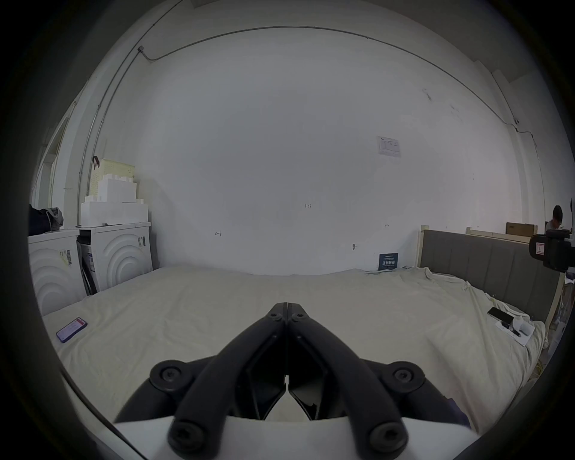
Query: What distance separates the surface at (395,149) from the camera? In inches, please.
Result: Approx. 43.3 in.
Query: Work out how far the surface at (195,251) is from the surface at (395,149). In inches, please.
Result: Approx. 70.5 in.
Query: Please verify whether the lens is less than 72 in from the surface at (360,264).
Result: Yes.
Query: Which is the far one, the surface at (177,193) or the surface at (255,319)?
Result: The surface at (177,193).
